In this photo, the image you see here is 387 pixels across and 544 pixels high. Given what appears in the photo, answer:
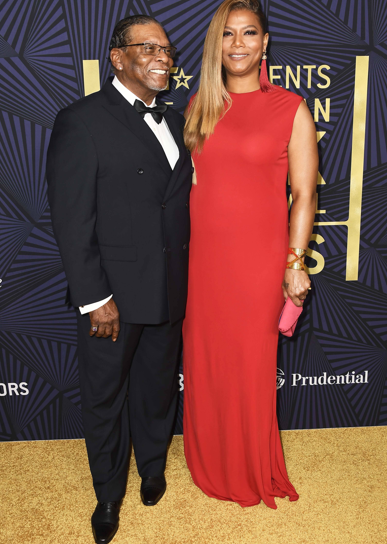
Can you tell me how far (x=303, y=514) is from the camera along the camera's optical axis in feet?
6.92

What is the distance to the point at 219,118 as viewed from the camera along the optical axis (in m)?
1.94

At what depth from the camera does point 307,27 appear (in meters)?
2.28

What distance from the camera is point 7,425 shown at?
266 cm

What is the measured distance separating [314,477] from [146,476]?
0.79 m

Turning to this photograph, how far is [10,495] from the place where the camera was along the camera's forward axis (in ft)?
7.39

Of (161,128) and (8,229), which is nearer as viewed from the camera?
(161,128)

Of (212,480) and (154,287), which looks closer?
(154,287)

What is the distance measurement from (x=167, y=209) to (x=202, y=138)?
344 millimetres

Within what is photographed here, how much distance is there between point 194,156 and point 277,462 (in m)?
1.41

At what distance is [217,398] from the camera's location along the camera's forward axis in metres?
2.17

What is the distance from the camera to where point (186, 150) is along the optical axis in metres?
1.96

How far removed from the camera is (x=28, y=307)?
2499mm

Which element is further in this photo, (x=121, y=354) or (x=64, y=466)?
(x=64, y=466)

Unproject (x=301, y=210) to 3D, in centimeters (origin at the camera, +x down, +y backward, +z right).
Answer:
(-24, -193, 42)

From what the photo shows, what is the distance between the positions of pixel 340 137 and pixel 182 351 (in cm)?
131

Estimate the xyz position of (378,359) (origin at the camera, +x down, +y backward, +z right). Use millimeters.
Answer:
(477, -2687, 1007)

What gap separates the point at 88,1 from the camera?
219 centimetres

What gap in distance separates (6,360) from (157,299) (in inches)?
44.6

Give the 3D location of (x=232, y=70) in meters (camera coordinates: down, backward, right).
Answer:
(-0.79, -1.91, 0.15)

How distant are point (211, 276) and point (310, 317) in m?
0.81
